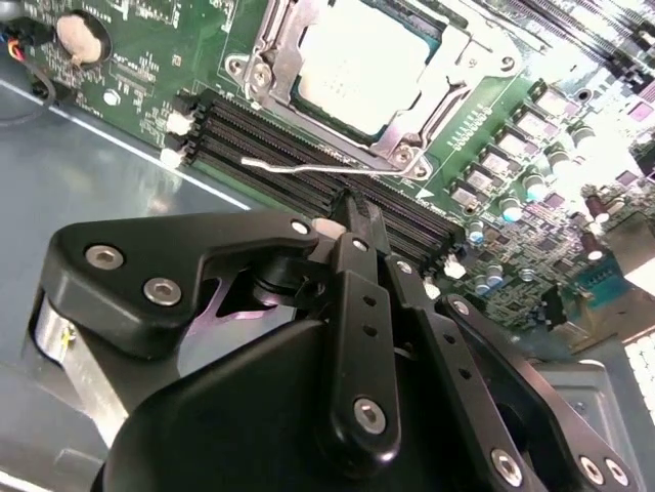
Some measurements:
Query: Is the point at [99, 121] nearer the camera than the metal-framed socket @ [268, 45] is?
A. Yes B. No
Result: B
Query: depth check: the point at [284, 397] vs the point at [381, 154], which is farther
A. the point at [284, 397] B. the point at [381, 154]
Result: B
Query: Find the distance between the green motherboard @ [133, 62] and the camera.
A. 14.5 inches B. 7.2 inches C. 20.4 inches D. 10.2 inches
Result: B
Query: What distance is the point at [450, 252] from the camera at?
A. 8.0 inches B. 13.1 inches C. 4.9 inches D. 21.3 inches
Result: A
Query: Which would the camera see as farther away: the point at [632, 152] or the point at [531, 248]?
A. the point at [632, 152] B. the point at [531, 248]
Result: B
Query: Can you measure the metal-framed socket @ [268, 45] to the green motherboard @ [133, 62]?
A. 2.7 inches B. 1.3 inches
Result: A
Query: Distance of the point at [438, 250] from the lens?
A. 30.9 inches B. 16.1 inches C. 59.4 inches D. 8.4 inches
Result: D
